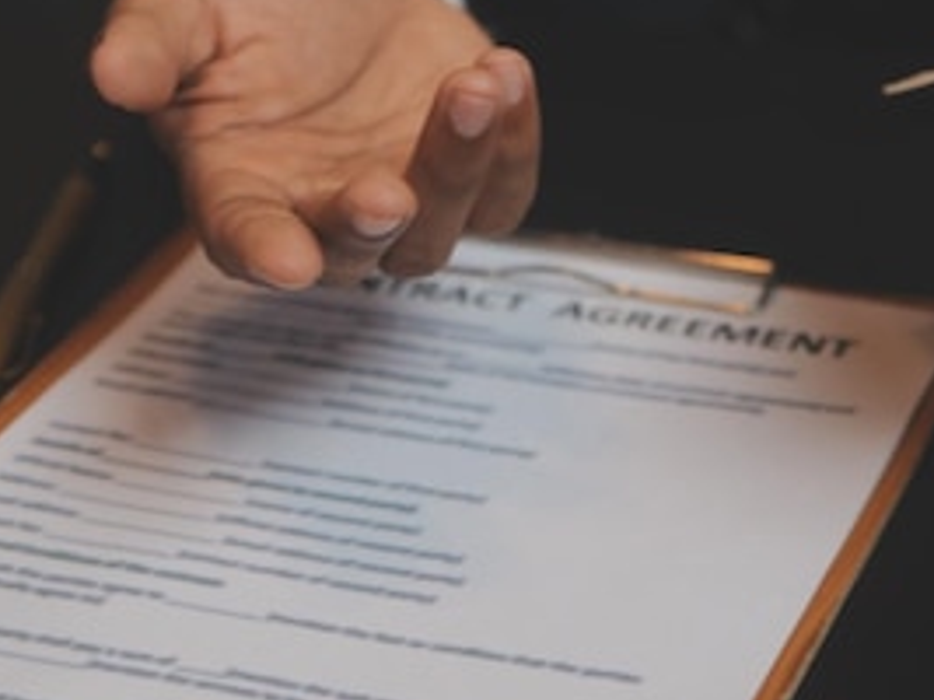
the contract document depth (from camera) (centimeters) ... 98
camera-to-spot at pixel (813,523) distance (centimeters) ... 99
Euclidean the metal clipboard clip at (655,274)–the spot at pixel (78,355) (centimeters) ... 15
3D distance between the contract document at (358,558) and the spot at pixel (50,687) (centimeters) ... 8
